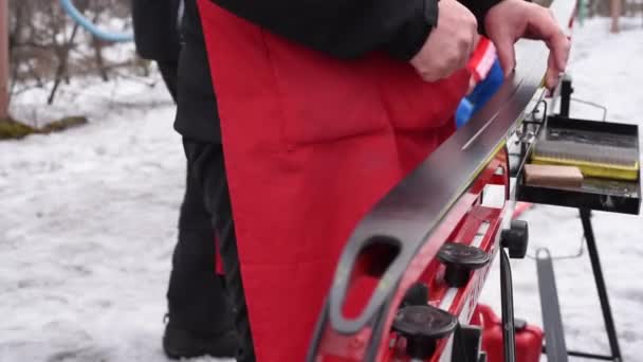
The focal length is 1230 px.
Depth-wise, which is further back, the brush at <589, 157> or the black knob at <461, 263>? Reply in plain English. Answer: Of the two, the brush at <589, 157> and the black knob at <461, 263>, the farther is the brush.
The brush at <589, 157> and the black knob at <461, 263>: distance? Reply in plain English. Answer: In the real scene, the brush at <589, 157> and the black knob at <461, 263> are separated by 0.54 m, point to point.
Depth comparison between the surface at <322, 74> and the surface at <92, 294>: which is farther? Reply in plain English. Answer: Between the surface at <322, 74> and the surface at <92, 294>, the greater distance from the camera belongs to the surface at <92, 294>.
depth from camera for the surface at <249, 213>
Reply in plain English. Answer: Seen from the camera, the surface at <249, 213> lies at a depth of 1.16 m.
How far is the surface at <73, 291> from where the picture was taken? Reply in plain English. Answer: The surface at <73, 291> has a depth from the camera of 2.25 m.
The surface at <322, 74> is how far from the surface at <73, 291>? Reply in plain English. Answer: The distance from the surface at <73, 291> to the surface at <322, 74> is 1.24 m.
